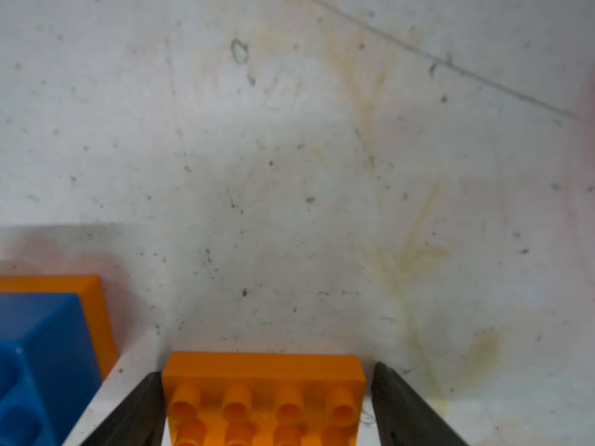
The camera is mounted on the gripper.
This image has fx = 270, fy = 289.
Operator: If a robot asked for the item further right, in the camera's view, chose wrongly, which did it take, the blue square brick near (6, 350) or the long orange brick near (264, 409)?
Robot: the blue square brick
Operator: Which way should I push the blue square brick near (6, 350) to get it closer to the long orange brick near (264, 409): right or left, from the camera's view?
Robot: right
Operator: With equal real widths, which would appear wider in the image: the long orange brick near (264, 409) or the blue square brick near (6, 350)?
Robot: the blue square brick
Operator: Towing the blue square brick near (6, 350) and the long orange brick near (264, 409) away from the lens together, is the long orange brick near (264, 409) the trailing one?
Robot: no
